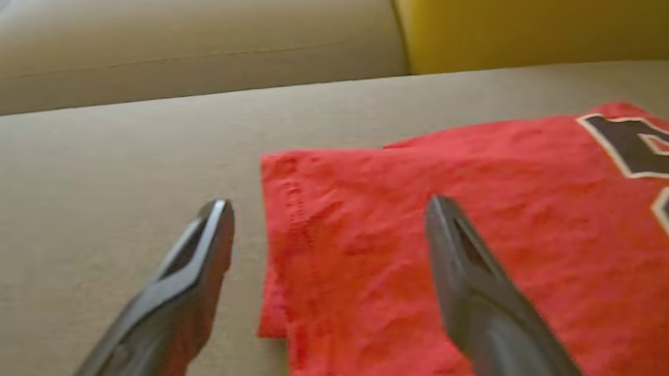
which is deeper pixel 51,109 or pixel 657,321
Pixel 51,109.

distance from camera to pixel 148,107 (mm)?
391 mm.

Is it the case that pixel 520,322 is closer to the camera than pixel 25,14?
Yes.

